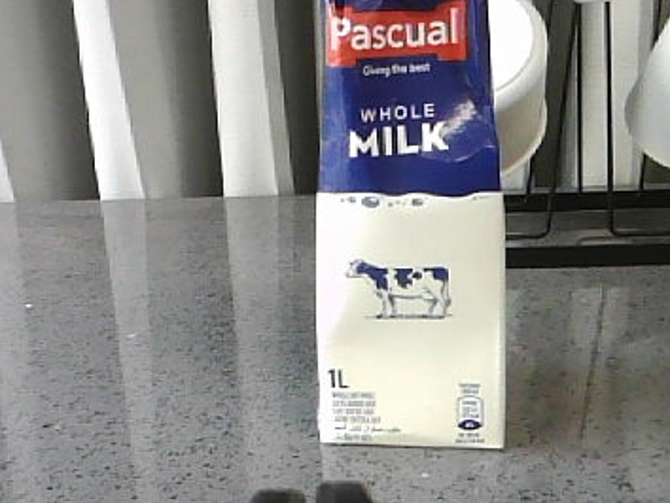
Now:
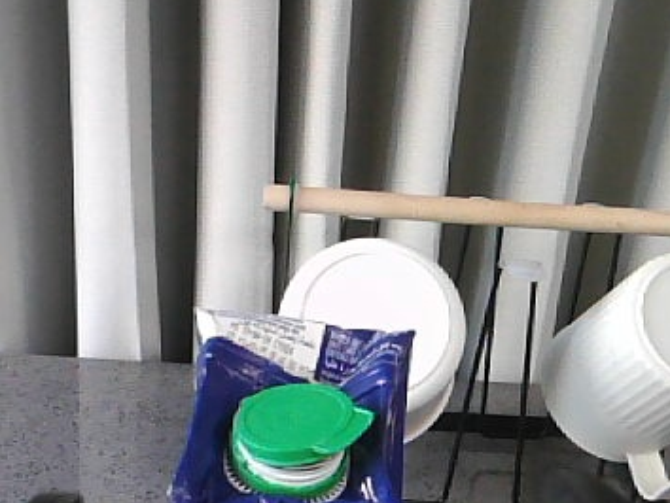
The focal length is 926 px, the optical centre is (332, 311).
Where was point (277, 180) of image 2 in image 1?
hidden
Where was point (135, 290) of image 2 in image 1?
[268, 127]
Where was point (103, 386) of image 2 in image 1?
[248, 208]
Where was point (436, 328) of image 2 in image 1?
[521, 37]
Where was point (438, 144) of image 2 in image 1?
out of view
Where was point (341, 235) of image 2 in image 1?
hidden
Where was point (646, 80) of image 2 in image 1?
out of view
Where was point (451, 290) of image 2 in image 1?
[531, 8]
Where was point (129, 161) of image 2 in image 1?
[256, 8]
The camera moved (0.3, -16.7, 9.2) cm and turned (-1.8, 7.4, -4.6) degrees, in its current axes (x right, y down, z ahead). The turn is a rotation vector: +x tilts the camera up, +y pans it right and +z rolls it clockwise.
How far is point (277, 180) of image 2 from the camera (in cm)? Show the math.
Match in image 1: hidden, so can't triangulate
Estimated depth ~ 62.3 cm
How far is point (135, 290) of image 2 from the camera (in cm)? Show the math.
Match in image 1: (268, 127)
Lens distortion: small
Without the rotation = (268, 127) rotated by (1.8, -7.4, 4.6) degrees = (162, 84)
Shift in y = 84 - 290 = -206 px
Pixels from centre = 84 - 311 = -227 px
Depth = (focal length * move down - pixels from centre * move ahead) / shift = (926 * (-16.7) - (-227) * 9.2) / (-206) = (-15464.2 - (-2088.4)) / (-206) = -13375.8 / (-206) = 64.9 cm
